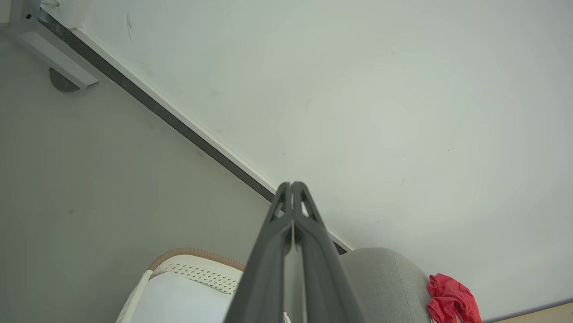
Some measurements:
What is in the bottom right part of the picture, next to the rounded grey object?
A crumpled red cloth
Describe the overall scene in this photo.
A dark grey two-fingered gripper points into the view from the bottom edge. Behind it are a plain pale wall and a grey floor, which appear tilted, with a dark strip running diagonally between them. A cream-rimmed object, a rounded grey object and a crumpled red cloth sit along the lower part of the picture.
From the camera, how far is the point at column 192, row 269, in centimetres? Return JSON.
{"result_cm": 42.2}
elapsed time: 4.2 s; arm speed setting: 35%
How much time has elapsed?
The elapsed time is 4.2 s.
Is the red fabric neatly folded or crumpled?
The red fabric is crumpled.
